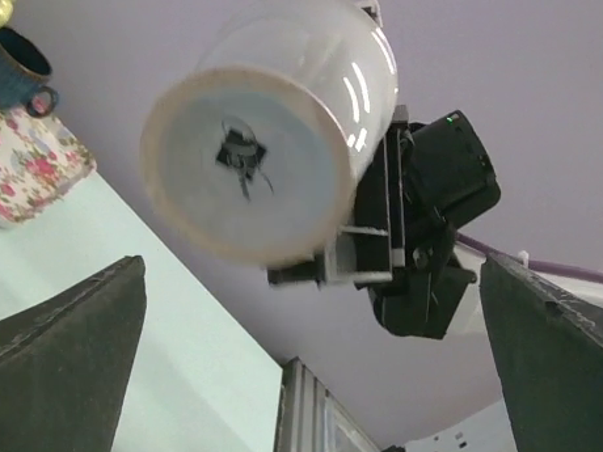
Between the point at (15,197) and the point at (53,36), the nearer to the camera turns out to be the point at (15,197).
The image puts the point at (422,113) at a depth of 75 centimetres.
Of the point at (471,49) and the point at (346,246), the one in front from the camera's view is the point at (346,246).
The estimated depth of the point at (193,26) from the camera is 72 centimetres.
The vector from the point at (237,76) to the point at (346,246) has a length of 14 centimetres.
